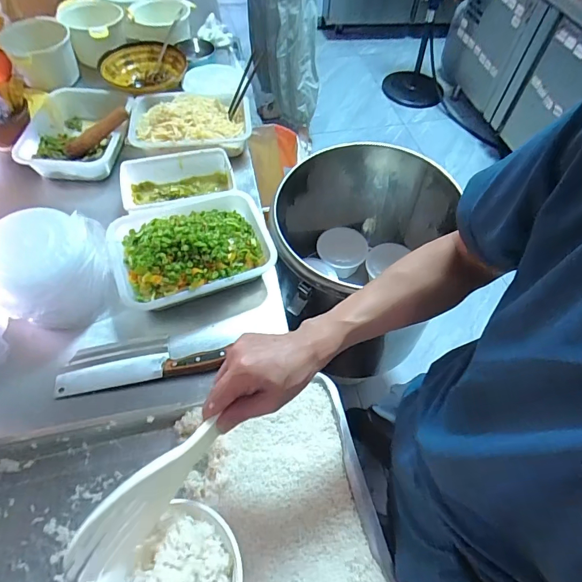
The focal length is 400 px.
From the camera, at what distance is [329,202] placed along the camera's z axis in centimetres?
138.9

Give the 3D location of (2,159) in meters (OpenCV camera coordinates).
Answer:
(-0.709, -0.325, 0.990)

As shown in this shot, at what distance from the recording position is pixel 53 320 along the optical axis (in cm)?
69.1

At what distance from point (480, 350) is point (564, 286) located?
12.2 cm

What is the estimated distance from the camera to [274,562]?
0.505 metres

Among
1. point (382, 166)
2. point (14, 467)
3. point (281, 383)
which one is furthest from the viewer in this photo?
point (382, 166)

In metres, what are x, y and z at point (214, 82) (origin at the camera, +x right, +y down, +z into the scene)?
(-0.194, -0.534, 1.006)

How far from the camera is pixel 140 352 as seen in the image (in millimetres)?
692

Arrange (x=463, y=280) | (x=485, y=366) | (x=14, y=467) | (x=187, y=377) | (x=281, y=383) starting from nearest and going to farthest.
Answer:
(x=485, y=366), (x=281, y=383), (x=463, y=280), (x=14, y=467), (x=187, y=377)

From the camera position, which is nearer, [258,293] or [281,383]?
[281,383]

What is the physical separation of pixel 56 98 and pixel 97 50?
226 millimetres

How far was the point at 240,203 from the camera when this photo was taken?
81.7 centimetres

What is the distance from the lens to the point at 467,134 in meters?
2.201

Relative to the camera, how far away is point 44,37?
1.039 meters

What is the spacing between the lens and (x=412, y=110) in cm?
235.5

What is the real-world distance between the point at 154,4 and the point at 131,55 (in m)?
0.222

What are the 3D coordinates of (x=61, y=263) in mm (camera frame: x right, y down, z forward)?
(-357, -44, 628)

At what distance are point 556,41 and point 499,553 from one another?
6.390 feet

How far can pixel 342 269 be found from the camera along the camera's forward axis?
1.126 m

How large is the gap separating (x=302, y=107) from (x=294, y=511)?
6.170ft

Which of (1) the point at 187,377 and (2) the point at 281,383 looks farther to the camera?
(1) the point at 187,377

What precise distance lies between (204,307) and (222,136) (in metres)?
0.424

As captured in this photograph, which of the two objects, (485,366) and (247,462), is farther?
(247,462)
